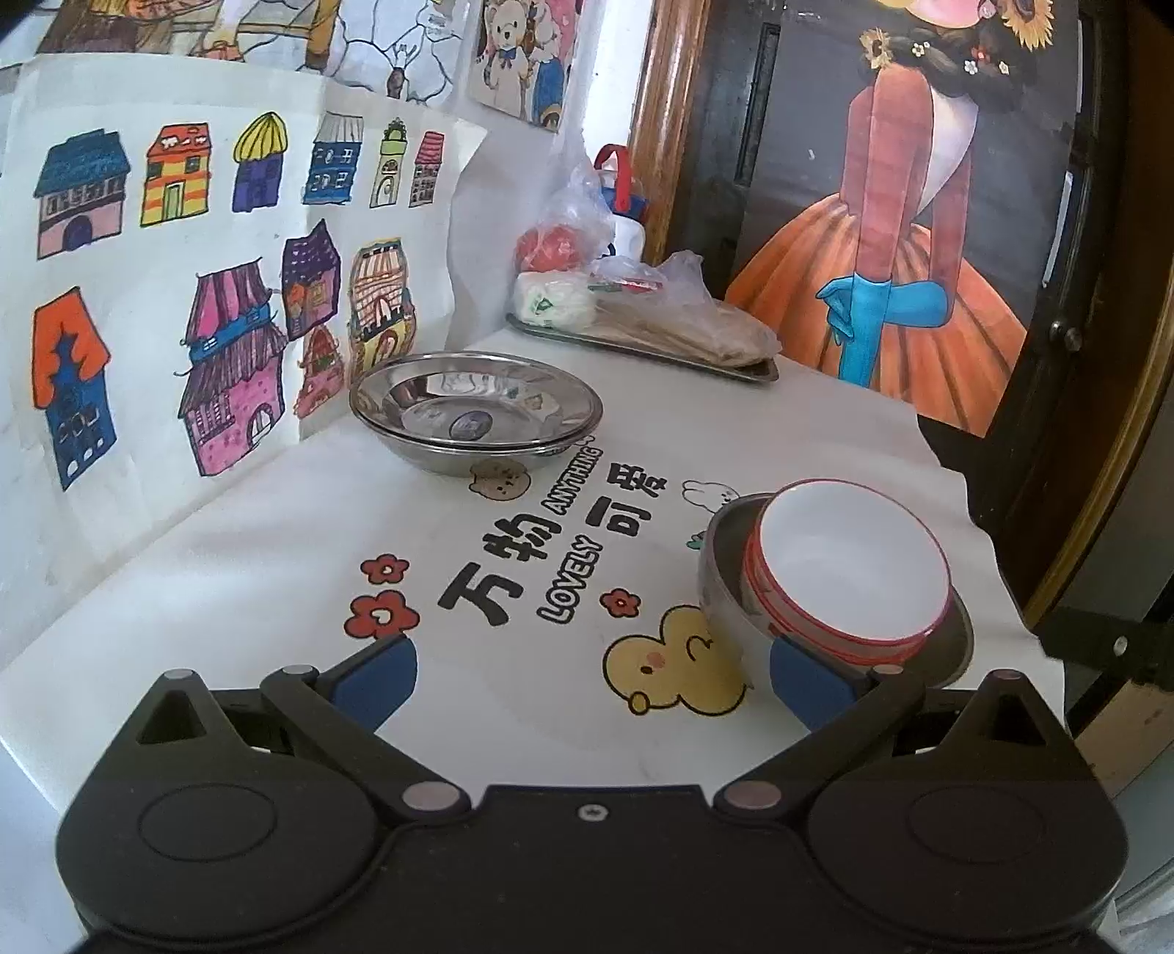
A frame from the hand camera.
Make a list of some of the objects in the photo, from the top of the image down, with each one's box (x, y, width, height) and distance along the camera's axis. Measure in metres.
woman in orange dress poster: [726, 0, 326, 436], 0.835 m
teddy bear picture: [470, 0, 111, 131], 0.407 m
clear plastic bag: [515, 134, 99, 139], 0.566 m
clear plastic bag: [589, 251, 191, 116], 0.557 m
metal tray: [506, 313, 273, 72], 0.581 m
stainless steel bowl: [351, 352, 251, 99], 0.384 m
teddy bear picture: [469, 460, 62, 42], 0.325 m
white bowl with red rim: [743, 478, 208, 188], 0.208 m

